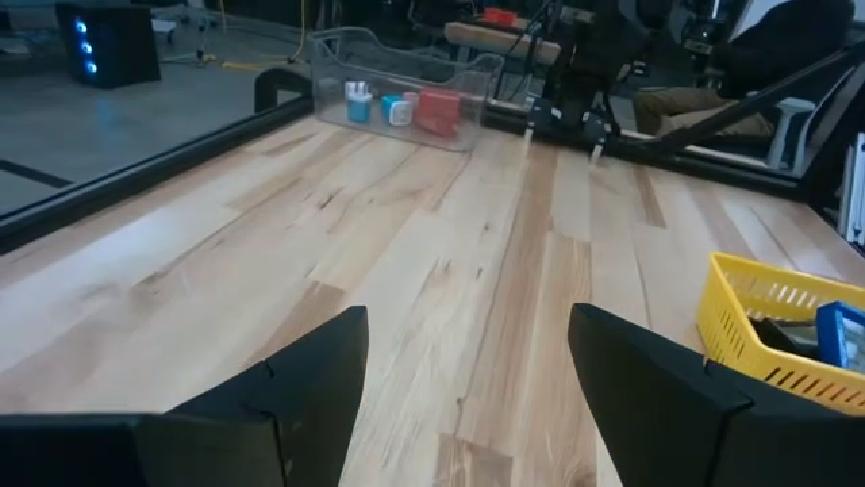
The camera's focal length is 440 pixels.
### Is the yellow basket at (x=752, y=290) beyond where the jaws end up after a 10 centimeters advance along their pointing direction? Write 1 for yes and 0 for no.
1

### Is the yellow basket left or right of the robot hand?
Right.

